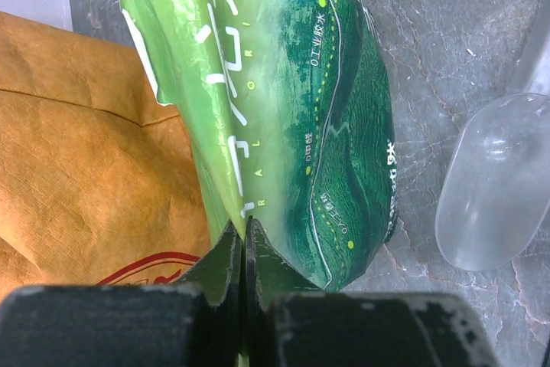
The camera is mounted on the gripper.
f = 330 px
Q: In the left-right direction, how far is the bag seen at (x=56, y=149) from the fingers? (Unit: inches) A rough figure will do. Spell it out.
A: left by five inches
Q: Can you tell how far the bag seen at (x=56, y=149) is from the camera? (Unit: inches) A rough figure will do. Spell it out.
A: eight inches
